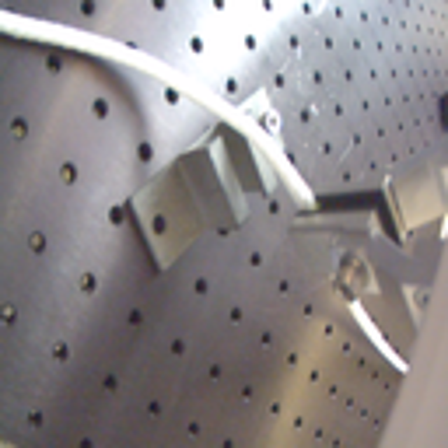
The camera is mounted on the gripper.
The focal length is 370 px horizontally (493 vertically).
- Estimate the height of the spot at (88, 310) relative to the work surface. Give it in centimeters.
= 0.0
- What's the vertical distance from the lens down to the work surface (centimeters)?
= 15.0
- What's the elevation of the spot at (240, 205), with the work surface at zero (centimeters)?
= 3.0
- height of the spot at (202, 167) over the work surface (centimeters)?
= 2.0
